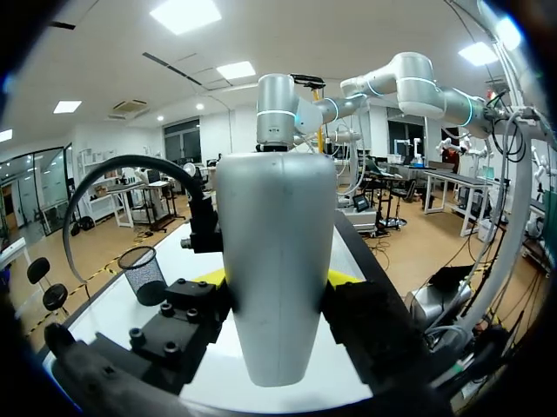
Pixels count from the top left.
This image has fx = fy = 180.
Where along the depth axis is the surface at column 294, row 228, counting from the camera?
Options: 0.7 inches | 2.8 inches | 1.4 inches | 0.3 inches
2.8 inches
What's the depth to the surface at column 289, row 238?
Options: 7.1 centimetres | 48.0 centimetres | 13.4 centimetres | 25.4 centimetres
7.1 centimetres
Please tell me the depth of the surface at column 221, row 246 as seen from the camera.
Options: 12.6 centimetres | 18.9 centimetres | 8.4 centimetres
8.4 centimetres
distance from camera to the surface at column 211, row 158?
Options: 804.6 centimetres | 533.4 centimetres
533.4 centimetres
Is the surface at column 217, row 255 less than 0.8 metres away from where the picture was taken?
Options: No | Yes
Yes
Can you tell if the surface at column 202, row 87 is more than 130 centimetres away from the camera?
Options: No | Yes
Yes
